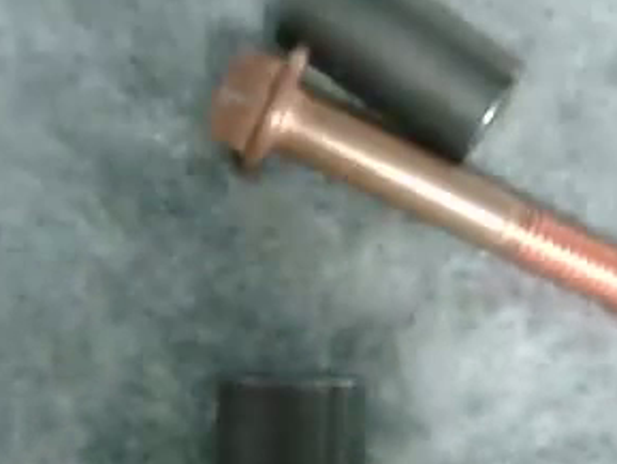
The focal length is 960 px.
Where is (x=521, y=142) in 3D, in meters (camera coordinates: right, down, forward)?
(0.033, -0.014, 0.148)

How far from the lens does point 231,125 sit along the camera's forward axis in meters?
0.13

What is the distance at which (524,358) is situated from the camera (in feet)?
0.46

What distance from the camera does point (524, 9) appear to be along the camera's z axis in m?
0.15

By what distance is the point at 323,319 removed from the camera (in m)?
0.14

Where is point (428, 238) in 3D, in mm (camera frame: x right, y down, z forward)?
(18, 1, 142)

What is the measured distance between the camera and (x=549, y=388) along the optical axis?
13.9cm

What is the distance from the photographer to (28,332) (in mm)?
131

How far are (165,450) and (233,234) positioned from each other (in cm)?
3.2

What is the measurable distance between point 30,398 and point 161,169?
3.7 centimetres

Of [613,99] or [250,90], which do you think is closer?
[250,90]

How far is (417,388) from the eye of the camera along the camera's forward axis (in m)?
0.14

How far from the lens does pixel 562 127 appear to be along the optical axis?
15.0 centimetres

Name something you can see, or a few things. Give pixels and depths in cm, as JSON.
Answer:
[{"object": "sleeve", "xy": [289, 424], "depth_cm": 11.1}]
